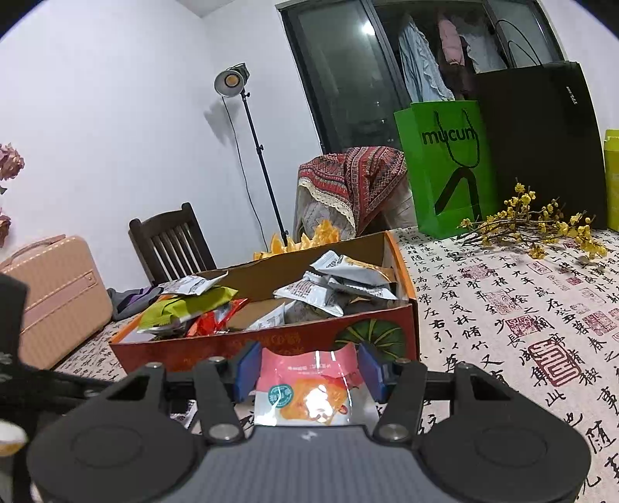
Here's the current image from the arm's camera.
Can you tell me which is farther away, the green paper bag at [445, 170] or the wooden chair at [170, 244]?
wooden chair
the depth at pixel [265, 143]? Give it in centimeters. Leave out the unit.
166.8
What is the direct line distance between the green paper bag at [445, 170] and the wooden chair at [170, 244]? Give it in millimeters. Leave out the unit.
1009
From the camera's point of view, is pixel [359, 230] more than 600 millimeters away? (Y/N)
Y
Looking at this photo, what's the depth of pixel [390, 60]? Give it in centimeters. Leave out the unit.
152.8
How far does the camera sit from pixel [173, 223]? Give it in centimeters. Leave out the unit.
110.0
